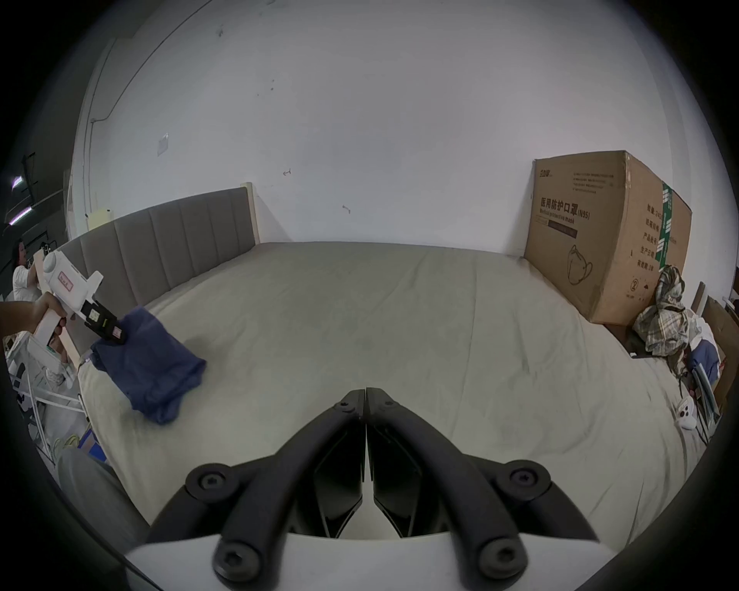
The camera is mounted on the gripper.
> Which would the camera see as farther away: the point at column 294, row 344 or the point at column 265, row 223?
the point at column 265, row 223
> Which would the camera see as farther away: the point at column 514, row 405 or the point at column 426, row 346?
the point at column 426, row 346
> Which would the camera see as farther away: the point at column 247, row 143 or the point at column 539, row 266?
the point at column 247, row 143
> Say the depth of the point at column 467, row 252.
about 91.5 cm
